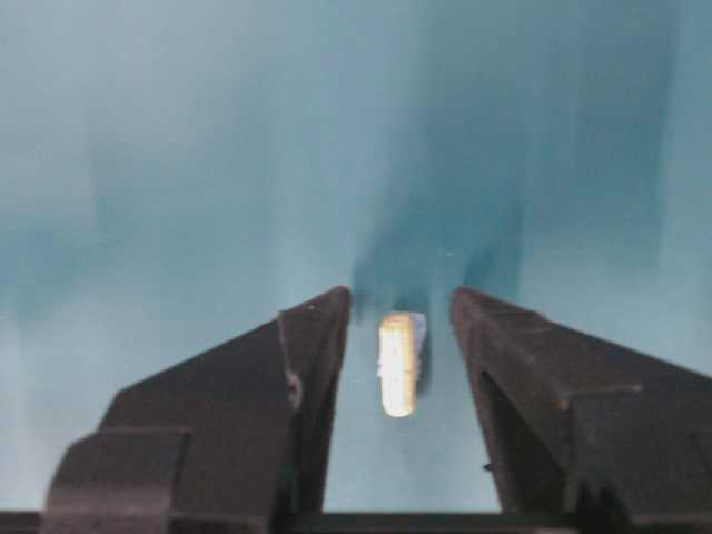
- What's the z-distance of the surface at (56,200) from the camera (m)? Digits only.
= 0.155
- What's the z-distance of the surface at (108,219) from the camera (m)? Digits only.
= 0.154
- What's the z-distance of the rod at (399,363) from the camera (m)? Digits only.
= 0.142
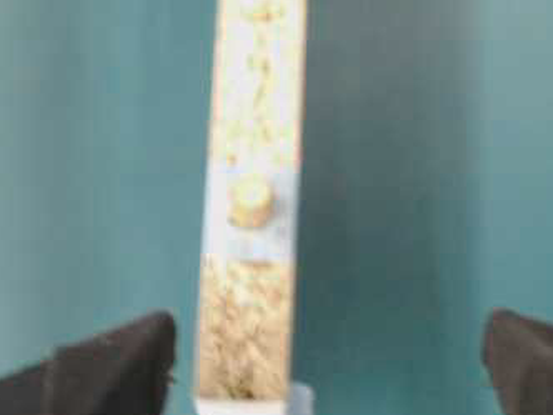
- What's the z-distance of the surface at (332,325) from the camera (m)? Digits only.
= 0.247
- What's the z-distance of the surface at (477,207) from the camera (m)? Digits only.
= 0.264
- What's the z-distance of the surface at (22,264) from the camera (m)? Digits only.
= 0.262
